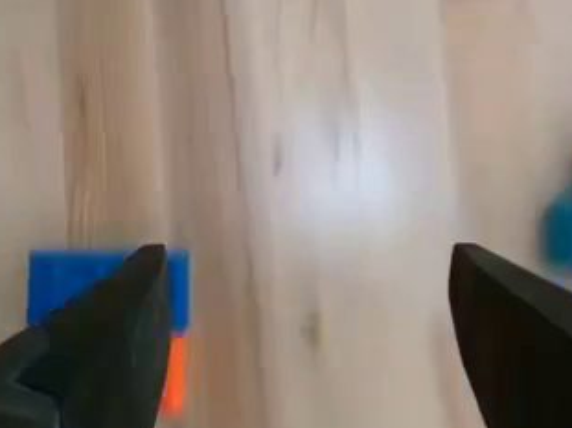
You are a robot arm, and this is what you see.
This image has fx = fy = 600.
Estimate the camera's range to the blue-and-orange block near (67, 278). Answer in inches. 9.1
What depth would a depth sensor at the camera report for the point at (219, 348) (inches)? 10.1
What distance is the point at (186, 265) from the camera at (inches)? 9.6
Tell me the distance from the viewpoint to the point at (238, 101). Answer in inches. 10.3
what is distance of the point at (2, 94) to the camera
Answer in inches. 10.0
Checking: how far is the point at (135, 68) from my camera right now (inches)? 10.2
